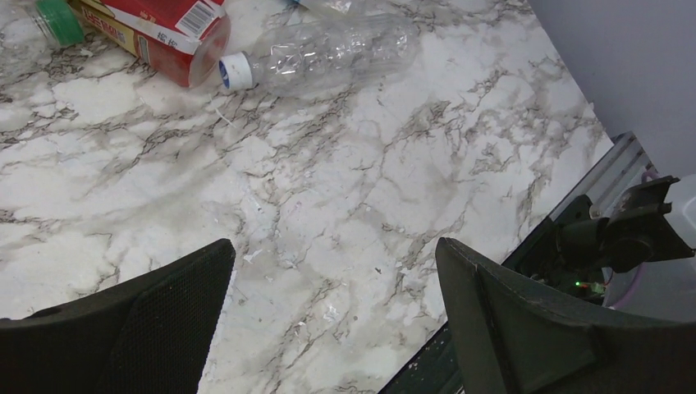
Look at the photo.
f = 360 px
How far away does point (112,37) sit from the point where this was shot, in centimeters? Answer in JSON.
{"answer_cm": 29.0}
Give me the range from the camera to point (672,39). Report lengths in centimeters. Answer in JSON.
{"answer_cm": 52.9}
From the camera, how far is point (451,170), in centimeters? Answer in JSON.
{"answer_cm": 44.5}
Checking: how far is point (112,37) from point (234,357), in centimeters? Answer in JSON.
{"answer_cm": 28.3}
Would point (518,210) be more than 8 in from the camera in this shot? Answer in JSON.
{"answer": true}
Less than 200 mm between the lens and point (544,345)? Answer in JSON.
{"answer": true}
